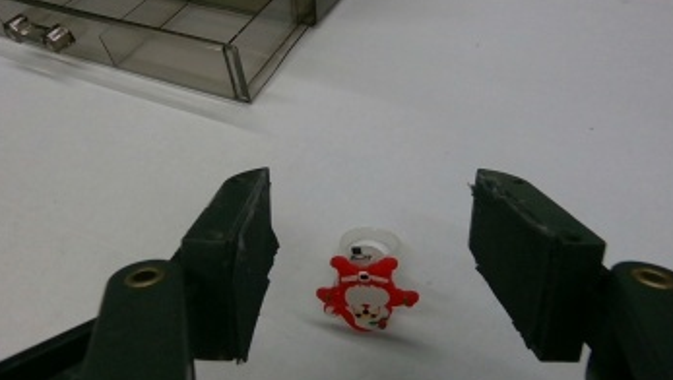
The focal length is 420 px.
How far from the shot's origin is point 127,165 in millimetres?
170

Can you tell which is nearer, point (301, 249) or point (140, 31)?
point (301, 249)

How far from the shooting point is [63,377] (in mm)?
61

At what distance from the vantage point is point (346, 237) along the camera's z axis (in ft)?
0.477

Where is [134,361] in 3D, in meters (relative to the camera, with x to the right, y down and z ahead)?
(-0.023, 0.020, 0.049)

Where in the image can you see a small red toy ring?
(367, 289)

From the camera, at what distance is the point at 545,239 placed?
0.069 metres

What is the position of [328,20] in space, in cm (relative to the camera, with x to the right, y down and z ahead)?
(-0.4, -9.8, 23.8)

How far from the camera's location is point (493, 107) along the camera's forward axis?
19.0cm

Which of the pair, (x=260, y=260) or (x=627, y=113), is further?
(x=627, y=113)

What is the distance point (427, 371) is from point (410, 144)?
9.0cm

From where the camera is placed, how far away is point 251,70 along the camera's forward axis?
0.628 ft

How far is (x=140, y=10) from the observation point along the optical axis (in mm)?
244

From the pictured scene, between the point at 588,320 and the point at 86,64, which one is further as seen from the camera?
the point at 86,64

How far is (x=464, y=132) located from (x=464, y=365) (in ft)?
0.317

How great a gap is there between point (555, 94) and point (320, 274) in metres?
0.142

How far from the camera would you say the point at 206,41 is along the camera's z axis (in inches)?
6.68

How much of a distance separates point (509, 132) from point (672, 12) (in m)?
0.158
